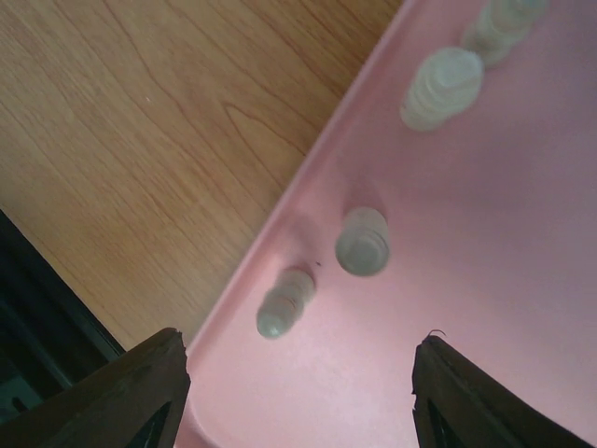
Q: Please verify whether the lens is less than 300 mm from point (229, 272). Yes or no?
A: Yes.
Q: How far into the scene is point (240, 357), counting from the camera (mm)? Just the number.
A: 166
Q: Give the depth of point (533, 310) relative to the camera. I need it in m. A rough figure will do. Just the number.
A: 0.14
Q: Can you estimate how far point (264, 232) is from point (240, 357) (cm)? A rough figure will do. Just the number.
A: 6
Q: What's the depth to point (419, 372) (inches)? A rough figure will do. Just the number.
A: 3
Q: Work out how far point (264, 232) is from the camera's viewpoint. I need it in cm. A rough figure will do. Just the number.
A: 15
